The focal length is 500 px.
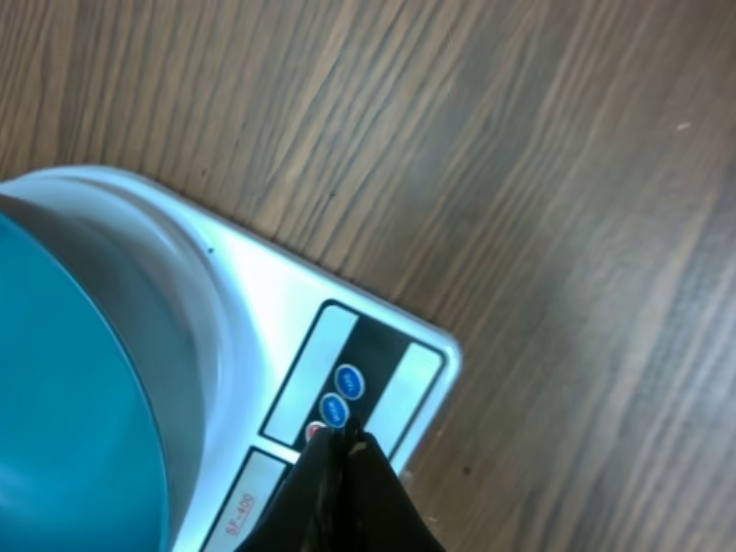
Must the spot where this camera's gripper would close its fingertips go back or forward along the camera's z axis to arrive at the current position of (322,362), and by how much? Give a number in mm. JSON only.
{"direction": "forward", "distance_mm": 109}

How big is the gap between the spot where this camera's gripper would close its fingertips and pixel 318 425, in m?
0.120

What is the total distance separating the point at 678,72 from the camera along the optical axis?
19.2cm

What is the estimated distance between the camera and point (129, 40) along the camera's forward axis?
0.701 feet

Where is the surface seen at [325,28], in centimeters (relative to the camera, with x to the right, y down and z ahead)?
(-1.7, -10.2, 20.4)

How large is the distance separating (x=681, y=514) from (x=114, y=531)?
9.36 inches

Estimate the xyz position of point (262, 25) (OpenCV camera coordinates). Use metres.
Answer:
(-0.044, -0.105, 0.206)

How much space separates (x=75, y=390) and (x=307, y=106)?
153 millimetres

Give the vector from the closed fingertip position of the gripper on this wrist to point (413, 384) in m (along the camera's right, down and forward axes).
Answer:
(0.023, 0.011, 0.111)

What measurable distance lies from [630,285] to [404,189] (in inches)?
3.97

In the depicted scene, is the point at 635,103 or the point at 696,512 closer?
the point at 635,103

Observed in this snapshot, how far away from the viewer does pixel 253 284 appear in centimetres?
20.0

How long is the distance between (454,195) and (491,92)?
43 millimetres

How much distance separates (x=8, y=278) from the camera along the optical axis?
192mm

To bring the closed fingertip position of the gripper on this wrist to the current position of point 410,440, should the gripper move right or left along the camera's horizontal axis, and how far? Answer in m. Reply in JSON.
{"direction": "right", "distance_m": 0.022}

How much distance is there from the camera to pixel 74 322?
0.639 ft

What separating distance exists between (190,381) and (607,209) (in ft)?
0.564

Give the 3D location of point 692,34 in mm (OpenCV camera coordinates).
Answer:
(122, -91, 190)

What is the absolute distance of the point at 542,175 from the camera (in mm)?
203

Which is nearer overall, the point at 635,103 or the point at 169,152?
the point at 635,103

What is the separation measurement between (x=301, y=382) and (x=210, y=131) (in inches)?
4.55

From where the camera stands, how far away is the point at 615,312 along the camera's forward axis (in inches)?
8.20

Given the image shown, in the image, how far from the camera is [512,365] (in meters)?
0.216

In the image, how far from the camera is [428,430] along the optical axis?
224 mm
